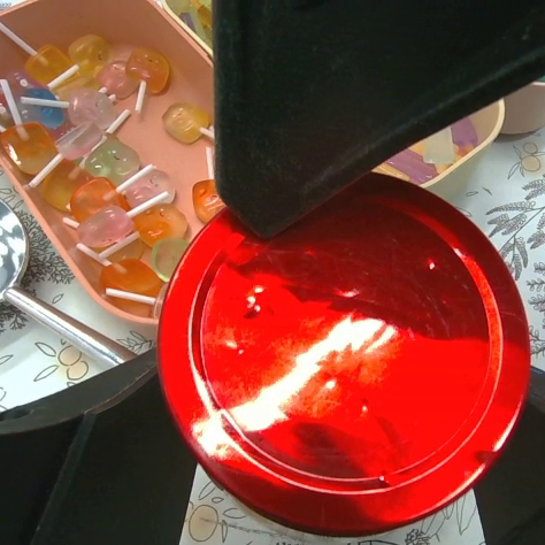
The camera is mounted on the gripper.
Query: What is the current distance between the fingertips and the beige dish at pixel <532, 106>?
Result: 0.170 m
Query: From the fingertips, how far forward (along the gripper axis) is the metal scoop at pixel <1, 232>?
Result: 0.053 m
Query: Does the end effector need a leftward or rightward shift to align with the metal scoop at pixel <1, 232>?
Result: left
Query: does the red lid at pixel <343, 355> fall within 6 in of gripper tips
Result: yes
